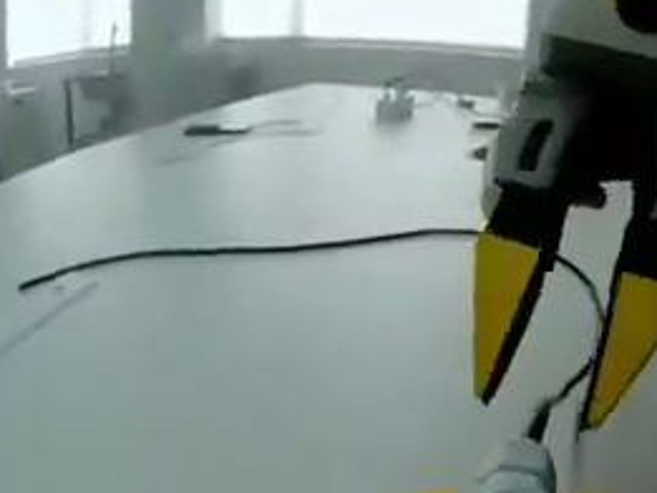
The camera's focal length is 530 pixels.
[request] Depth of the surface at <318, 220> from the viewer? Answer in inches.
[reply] 27.8
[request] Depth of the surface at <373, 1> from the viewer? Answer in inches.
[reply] 95.6
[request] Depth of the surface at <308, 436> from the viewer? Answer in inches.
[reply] 13.5
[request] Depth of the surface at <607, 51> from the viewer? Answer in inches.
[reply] 6.5
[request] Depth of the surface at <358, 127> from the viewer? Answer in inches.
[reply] 50.3
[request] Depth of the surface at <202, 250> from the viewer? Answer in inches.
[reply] 24.8
